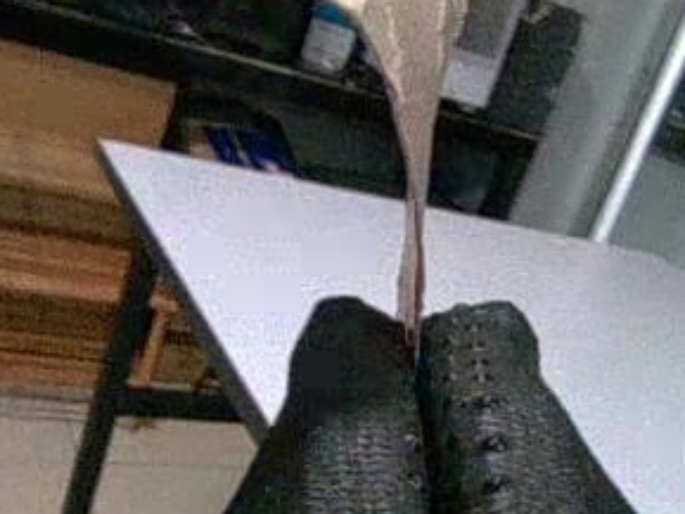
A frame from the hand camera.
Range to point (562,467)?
Maybe 2.7 inches.
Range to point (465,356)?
Maybe 3.3 inches.
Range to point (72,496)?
Maybe 34.4 inches.
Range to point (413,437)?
Maybe 2.8 inches.
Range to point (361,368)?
Maybe 3.1 inches.
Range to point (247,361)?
Maybe 20.7 inches.
